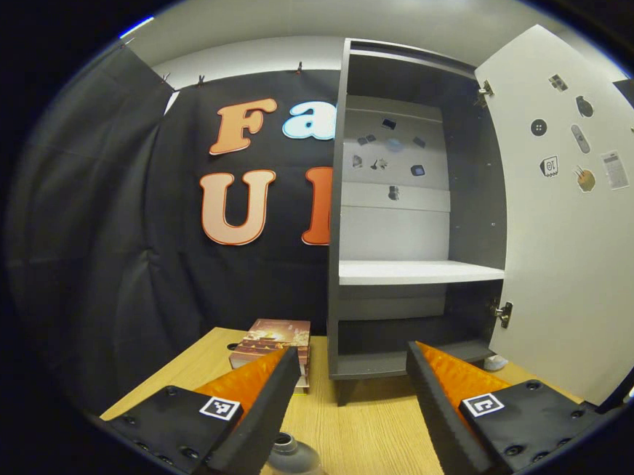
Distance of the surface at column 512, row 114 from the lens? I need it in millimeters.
277mm
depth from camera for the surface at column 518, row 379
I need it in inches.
12.0in
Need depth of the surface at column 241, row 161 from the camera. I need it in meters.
0.840m
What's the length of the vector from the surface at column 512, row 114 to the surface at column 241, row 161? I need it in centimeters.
88.5cm
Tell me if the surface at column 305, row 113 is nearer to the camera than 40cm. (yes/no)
No
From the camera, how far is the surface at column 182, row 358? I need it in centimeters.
53.2cm
